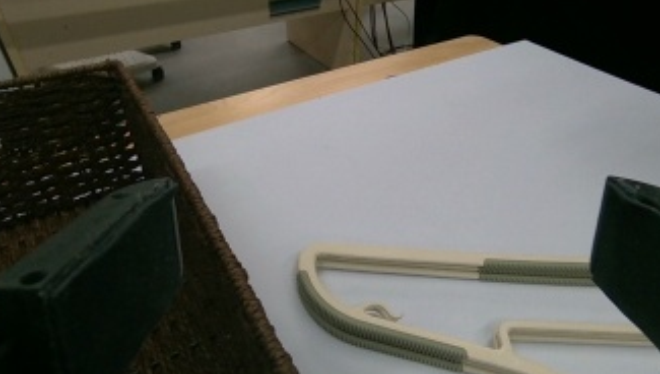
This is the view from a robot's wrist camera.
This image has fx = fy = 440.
farther item, the spot at pixel (301,70) vs the spot at pixel (551,370): The spot at pixel (301,70)
distance to the spot at pixel (535,49) minus distance to the spot at pixel (496,242): 12.6 in
range to the spot at pixel (226,64): 79.7 in
